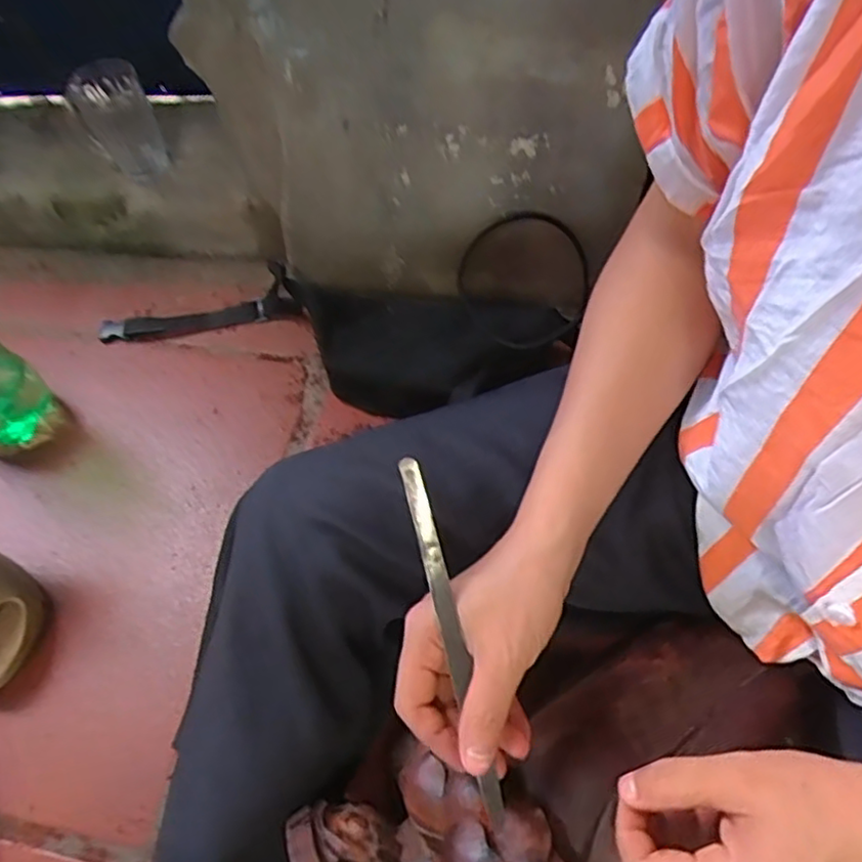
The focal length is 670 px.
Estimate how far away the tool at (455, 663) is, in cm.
34.0
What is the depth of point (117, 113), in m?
0.751
